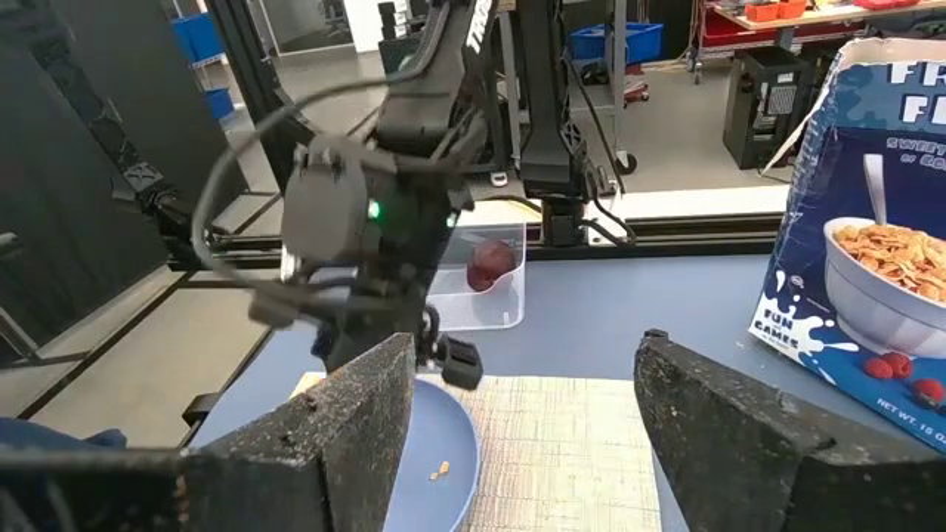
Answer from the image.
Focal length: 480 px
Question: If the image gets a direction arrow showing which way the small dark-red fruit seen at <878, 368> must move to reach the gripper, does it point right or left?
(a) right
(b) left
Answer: (b) left

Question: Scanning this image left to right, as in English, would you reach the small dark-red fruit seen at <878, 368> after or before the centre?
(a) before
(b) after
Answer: (b) after

